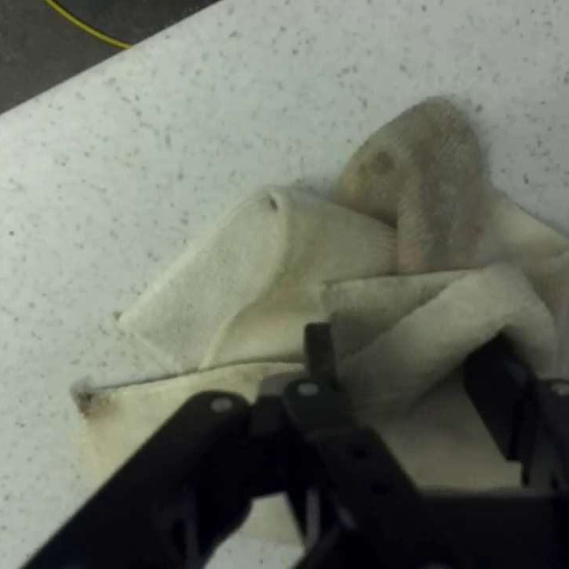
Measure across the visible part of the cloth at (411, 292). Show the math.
Physical size ~ 14.8 cm
Opposite edges: (149, 290), (568, 294)
Size in pixels = sqrt((568 - 149)**2 + (294 - 290)**2) = 419 px
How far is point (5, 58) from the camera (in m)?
1.027
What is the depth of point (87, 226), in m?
0.204
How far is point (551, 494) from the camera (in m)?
0.097
